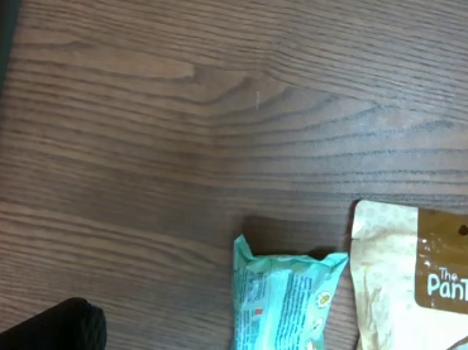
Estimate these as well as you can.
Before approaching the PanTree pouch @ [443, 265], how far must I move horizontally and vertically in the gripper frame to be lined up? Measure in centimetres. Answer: right by 10.0 centimeters, down by 10.1 centimeters
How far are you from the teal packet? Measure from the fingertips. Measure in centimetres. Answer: 17.6 centimeters
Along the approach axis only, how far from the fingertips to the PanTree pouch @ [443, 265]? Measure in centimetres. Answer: 15.0 centimeters
